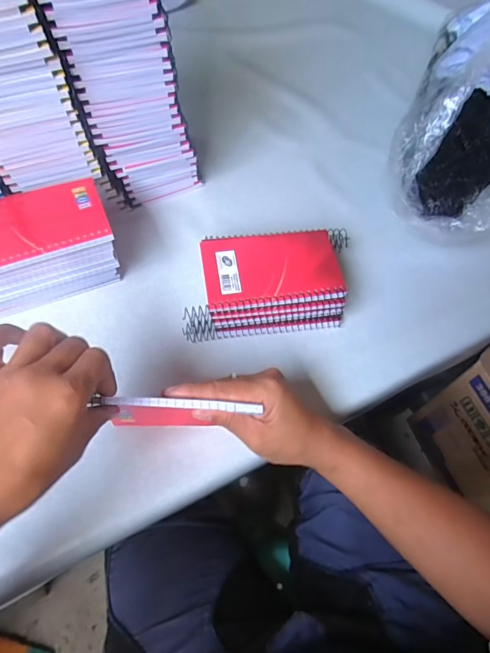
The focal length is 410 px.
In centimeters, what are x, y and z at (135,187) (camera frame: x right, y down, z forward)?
(-12.8, -16.2, 47.9)

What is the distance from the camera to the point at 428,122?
443 millimetres

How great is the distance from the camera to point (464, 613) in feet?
1.003

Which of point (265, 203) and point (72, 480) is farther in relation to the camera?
point (265, 203)

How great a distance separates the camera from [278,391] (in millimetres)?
308

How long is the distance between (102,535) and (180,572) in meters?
0.145

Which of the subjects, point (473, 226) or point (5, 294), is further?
point (473, 226)

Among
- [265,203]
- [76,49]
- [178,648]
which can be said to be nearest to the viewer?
[76,49]

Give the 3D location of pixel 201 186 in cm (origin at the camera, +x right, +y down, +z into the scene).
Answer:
(-5.4, -17.7, 51.5)

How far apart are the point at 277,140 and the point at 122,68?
0.821ft

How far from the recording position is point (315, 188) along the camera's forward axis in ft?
1.693

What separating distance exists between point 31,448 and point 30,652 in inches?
39.95

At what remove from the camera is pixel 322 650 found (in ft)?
1.180

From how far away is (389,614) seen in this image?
0.392m

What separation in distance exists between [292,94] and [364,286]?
36.7cm

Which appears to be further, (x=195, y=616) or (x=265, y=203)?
(x=265, y=203)

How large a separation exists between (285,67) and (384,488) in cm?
65.8

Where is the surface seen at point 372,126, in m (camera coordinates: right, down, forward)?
(0.177, -0.278, 0.567)

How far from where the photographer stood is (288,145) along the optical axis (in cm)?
55.4

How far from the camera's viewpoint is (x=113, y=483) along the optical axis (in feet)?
1.120

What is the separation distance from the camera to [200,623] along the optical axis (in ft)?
1.307

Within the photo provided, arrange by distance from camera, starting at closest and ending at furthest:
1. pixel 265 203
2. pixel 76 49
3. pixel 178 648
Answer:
pixel 76 49
pixel 178 648
pixel 265 203

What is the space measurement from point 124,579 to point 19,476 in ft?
0.949
